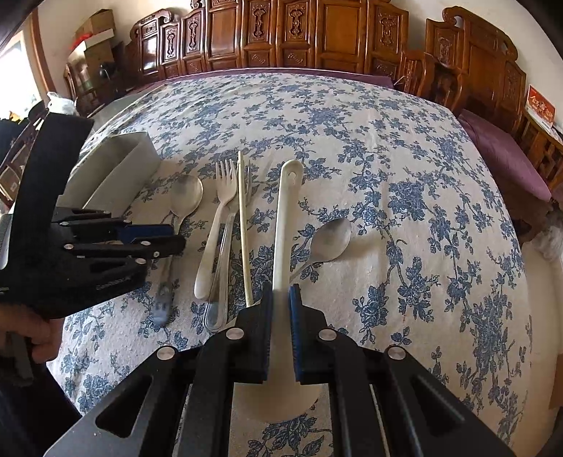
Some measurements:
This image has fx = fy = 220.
(1) Locate a white spoon and estimate the distance from the camera (cm). Don't guess: give "skip" if it isn't shown.
Solution: (x=286, y=216), 14.4 centimetres
(2) Compare the depth of point (x=314, y=247) and point (x=352, y=291). Which is farther? Tell me briefly.
Solution: Point (x=314, y=247) is further.
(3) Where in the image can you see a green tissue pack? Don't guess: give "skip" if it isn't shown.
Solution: skip
